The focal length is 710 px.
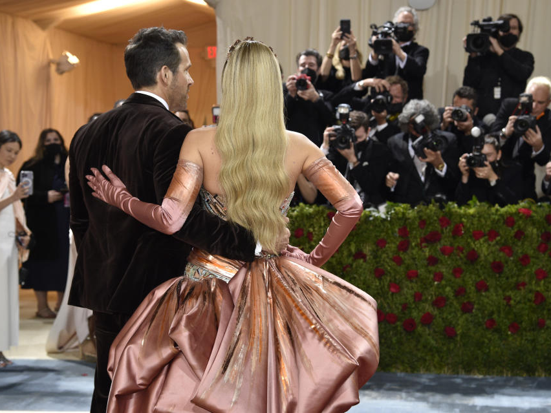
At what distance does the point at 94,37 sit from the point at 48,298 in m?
4.99

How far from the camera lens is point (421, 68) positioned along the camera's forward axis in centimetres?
622

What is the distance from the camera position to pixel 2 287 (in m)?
5.36

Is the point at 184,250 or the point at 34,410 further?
the point at 34,410

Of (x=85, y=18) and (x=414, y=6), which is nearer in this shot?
(x=414, y=6)

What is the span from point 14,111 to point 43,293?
3611 millimetres

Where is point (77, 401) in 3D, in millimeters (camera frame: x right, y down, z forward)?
(-1224, 1202, 4407)

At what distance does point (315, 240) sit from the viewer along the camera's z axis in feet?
16.2

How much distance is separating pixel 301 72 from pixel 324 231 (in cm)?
186

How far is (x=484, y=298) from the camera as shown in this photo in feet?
15.8

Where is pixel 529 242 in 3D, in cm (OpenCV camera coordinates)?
(172, 25, 481)

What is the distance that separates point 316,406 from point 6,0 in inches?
325

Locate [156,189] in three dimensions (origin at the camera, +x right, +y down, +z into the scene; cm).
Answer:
(-43, -6, 257)

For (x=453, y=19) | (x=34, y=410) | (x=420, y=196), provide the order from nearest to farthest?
(x=34, y=410) < (x=420, y=196) < (x=453, y=19)

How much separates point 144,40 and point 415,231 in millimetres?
2697

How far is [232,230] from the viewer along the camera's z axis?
2470 millimetres

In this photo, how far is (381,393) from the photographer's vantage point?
4.48 meters

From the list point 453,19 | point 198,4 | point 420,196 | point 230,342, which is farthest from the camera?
point 198,4

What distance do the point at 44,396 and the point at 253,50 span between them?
304 centimetres

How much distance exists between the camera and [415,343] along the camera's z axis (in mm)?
4897

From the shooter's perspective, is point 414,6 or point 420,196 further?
point 414,6

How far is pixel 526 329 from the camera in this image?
479 cm

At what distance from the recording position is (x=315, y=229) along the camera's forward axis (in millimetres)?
4927
